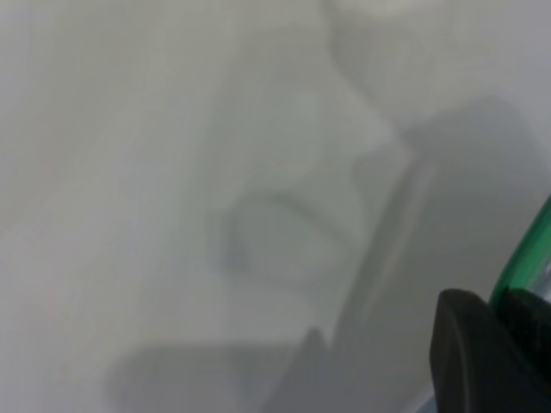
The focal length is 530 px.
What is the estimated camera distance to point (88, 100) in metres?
0.239

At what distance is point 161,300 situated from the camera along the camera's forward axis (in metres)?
0.213

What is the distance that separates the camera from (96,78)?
24.2 centimetres

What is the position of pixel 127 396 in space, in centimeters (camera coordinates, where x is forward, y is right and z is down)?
(20.0, -5.8, 6.9)

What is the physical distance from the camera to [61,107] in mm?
237

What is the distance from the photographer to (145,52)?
0.819ft

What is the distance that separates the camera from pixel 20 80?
23.9cm

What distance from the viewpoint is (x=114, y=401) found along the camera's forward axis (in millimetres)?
198

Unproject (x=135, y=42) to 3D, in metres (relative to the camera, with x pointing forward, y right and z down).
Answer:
(0.251, -0.069, -0.080)

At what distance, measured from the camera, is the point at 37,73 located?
0.240 m

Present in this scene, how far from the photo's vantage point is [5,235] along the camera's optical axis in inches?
8.58

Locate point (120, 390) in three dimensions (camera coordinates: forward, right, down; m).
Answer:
(0.200, -0.060, 0.067)
